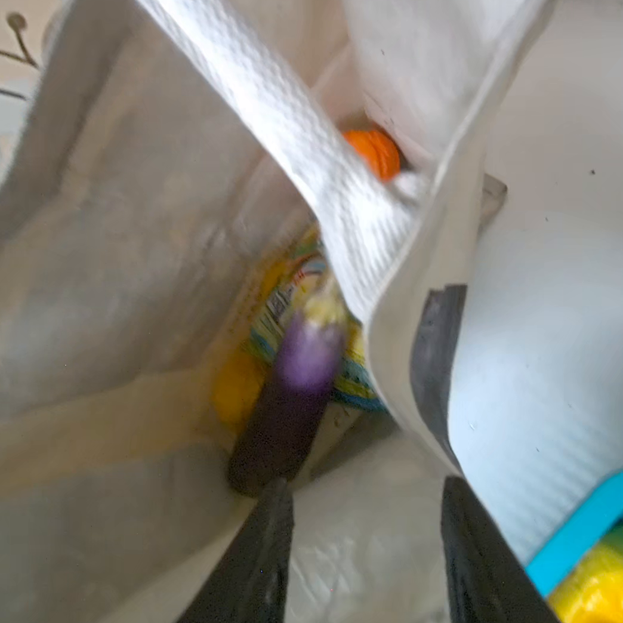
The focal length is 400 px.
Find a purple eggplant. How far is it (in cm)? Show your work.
Position in the image: (271, 450)
Edge pixels: (268, 376), (328, 402)
Apparent size = √((328 - 268)² + (402 - 376)²) = 65 px
Actual size ≈ 4.4 cm
Distance = focal length × actual size / apparent size = 400 × 4.4 / 65 = 27.1 cm
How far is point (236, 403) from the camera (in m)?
0.310
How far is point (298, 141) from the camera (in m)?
0.108
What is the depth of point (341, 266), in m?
0.114
